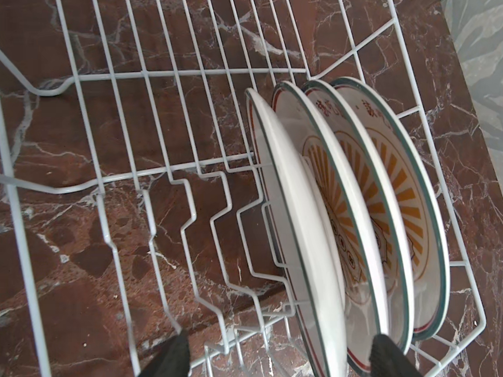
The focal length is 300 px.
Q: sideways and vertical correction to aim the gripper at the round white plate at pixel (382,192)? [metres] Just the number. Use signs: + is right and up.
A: [+0.051, +0.019]
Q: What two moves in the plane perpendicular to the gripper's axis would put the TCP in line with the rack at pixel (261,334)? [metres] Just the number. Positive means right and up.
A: [-0.015, -0.163]
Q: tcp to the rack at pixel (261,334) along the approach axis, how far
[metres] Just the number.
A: 0.133
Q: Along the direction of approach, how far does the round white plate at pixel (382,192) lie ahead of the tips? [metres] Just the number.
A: 0.065
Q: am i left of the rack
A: no
